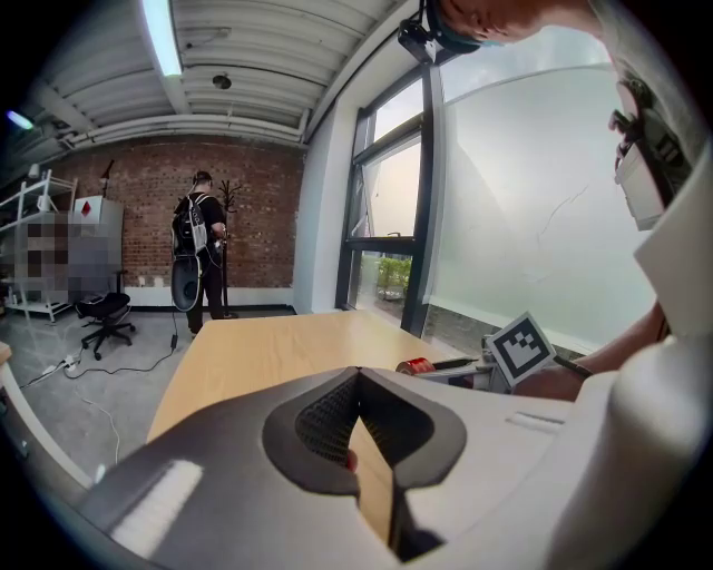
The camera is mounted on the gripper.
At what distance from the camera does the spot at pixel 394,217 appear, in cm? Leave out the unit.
125.5
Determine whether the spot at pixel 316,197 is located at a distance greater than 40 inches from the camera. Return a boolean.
true
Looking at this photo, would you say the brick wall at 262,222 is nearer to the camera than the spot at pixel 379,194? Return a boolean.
false
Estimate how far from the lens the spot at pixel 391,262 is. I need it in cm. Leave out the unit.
135.9
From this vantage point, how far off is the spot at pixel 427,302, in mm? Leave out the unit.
904
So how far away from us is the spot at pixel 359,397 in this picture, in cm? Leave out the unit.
9.9
